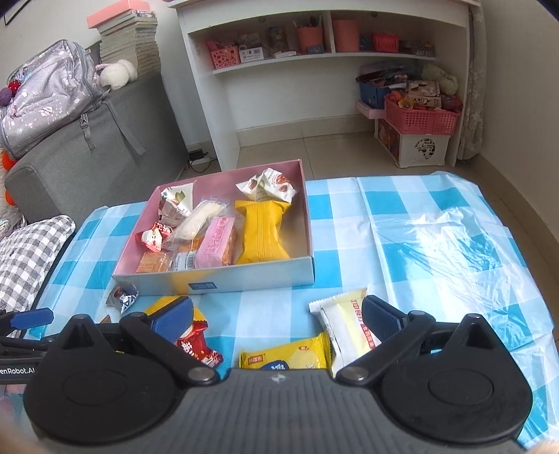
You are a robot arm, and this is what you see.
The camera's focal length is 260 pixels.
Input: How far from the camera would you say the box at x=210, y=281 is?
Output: Around 10.8in
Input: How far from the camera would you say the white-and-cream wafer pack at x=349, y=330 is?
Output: Around 8.7in
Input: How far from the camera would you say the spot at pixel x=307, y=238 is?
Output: Around 11.2in
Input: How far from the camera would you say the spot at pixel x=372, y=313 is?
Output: Around 4.5in
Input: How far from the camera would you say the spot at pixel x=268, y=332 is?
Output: Around 9.7in
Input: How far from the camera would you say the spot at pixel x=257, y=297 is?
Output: Around 11.0in
